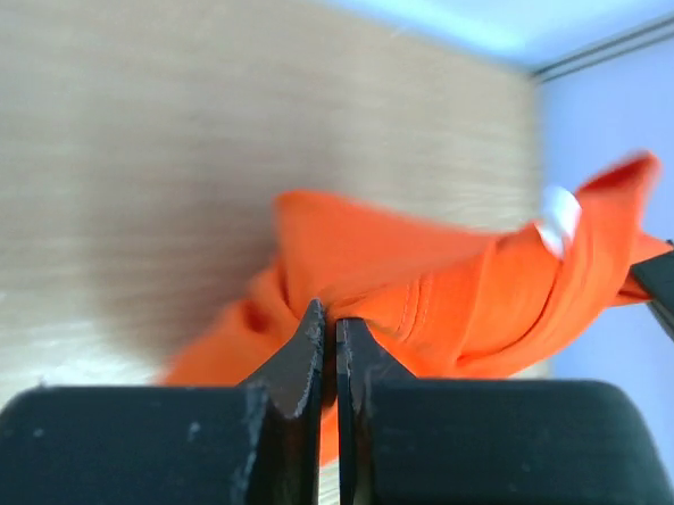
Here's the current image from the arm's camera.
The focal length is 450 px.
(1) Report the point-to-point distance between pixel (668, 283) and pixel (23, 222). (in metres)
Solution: ~0.470 metres
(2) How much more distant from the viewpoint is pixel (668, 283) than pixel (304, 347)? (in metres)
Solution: ~0.174 metres
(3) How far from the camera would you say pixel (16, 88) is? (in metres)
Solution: ~0.360 metres
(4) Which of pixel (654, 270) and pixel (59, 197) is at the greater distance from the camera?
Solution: pixel (59, 197)
